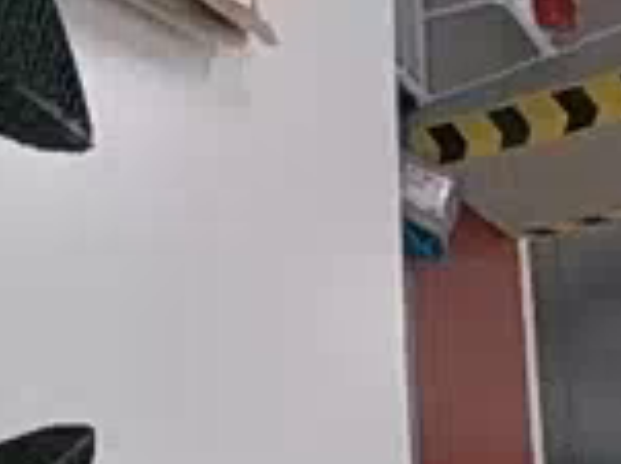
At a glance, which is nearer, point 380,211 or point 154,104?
point 154,104

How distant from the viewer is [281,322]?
0.487 m

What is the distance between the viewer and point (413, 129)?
256.0 cm

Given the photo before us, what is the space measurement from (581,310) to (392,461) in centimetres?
344.4

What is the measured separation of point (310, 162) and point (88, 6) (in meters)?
0.174

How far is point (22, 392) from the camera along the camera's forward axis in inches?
13.47

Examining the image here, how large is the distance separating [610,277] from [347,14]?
4.010 m

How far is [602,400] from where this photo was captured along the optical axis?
12.460 ft

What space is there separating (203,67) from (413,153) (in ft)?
6.389

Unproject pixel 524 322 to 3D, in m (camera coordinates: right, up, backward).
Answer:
(0.776, -0.327, -3.152)

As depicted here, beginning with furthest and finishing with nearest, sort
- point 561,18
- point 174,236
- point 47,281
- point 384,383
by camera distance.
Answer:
1. point 561,18
2. point 384,383
3. point 174,236
4. point 47,281

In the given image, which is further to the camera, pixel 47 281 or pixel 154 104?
pixel 154 104

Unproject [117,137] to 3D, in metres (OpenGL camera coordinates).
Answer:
(-0.084, 0.042, -0.414)

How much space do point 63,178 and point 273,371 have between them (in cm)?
15.6

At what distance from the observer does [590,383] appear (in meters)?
3.680

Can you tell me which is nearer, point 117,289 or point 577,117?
point 117,289

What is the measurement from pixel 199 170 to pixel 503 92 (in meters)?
2.092

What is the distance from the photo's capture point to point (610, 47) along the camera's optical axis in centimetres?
228.5

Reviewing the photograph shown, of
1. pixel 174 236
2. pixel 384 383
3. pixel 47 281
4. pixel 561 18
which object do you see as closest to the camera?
pixel 47 281

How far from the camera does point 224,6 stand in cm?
45.0

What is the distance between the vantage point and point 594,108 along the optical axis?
7.557 ft

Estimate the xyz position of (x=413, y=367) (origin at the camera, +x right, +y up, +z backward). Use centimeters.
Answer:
(27.8, -36.3, -235.5)

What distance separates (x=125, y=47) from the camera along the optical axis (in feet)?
1.415
